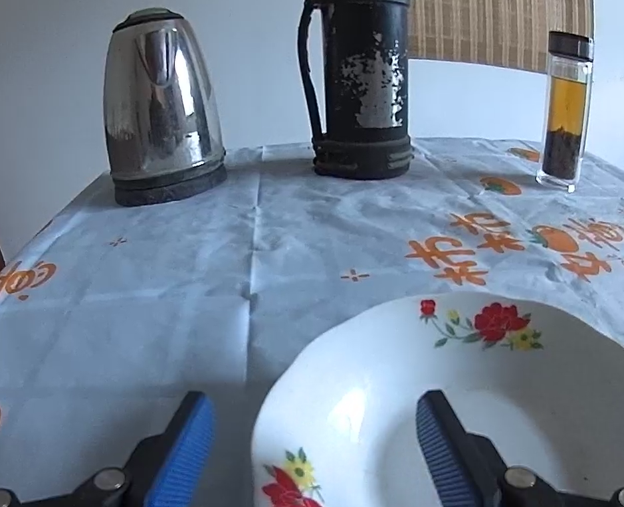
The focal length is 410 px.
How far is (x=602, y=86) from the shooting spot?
5.363 ft

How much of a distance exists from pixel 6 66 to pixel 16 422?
2096mm

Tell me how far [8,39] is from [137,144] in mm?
1811

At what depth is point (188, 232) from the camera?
0.386 metres

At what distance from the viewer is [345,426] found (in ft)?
0.524

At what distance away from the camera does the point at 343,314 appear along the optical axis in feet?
0.850

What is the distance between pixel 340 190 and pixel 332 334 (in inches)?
11.96

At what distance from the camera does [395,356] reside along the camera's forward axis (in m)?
0.183

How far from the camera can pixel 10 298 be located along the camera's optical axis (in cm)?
29.9

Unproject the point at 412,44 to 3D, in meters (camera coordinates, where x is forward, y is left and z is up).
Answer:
(1.612, -0.442, 0.947)

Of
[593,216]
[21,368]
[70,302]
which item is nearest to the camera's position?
[21,368]

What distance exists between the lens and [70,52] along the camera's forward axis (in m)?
1.454

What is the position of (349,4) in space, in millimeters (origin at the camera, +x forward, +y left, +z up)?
(404, -42, 289)

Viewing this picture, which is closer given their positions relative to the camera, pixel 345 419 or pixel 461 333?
pixel 345 419

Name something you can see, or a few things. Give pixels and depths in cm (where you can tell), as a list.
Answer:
- steel kettle [162,107]: 44.4 cm
- glass tea bottle [564,113]
- white flowered plate [524,406]: 16.3 cm
- worn black thermos [361,54]: 43.0 cm

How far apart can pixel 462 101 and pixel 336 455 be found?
6.208 feet

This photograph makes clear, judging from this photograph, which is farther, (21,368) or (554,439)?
(21,368)

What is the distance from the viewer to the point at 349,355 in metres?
0.176
